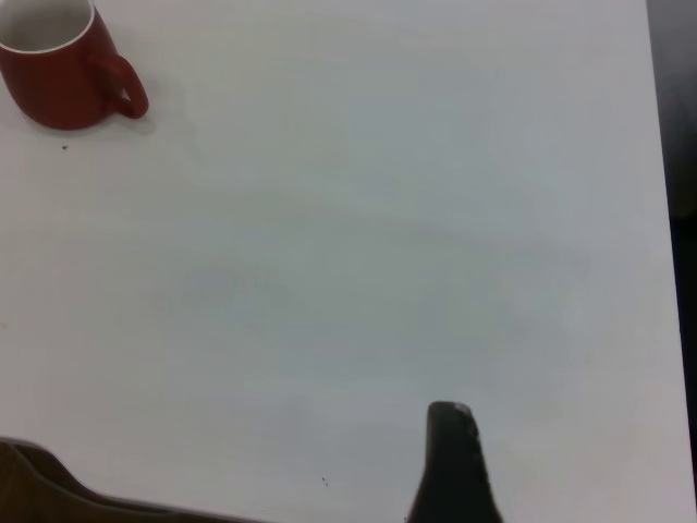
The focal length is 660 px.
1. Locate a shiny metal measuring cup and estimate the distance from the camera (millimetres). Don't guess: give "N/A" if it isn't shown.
N/A
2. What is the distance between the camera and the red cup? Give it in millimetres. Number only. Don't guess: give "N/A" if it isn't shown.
510
